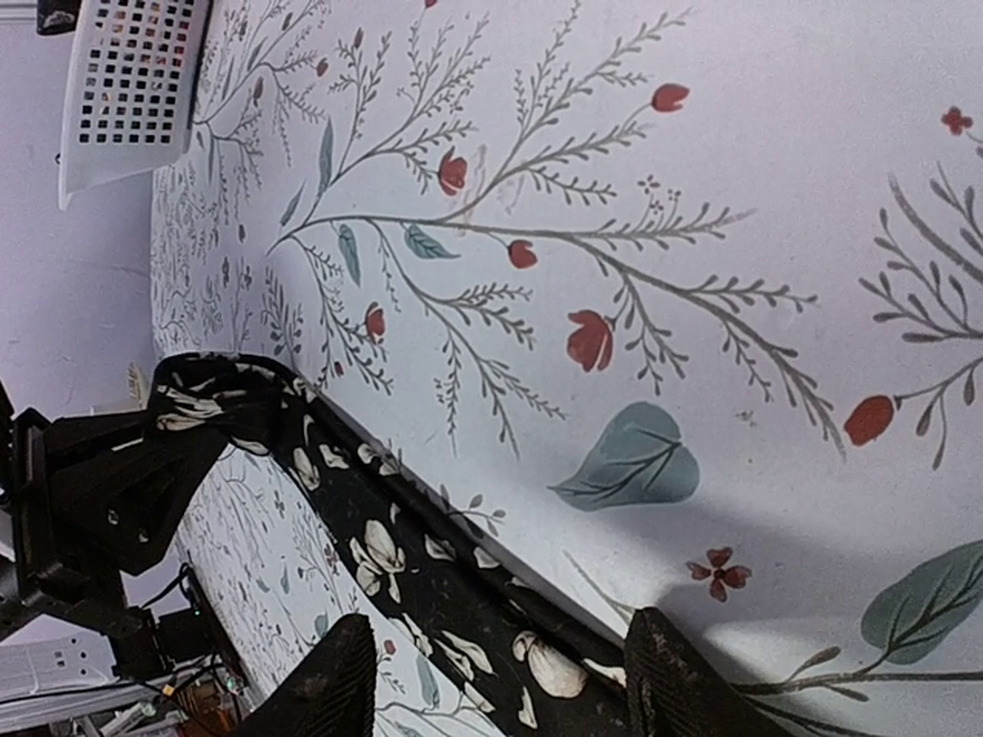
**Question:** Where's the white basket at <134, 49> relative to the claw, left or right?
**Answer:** Left

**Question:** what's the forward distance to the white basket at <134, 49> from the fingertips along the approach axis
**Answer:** 284 millimetres

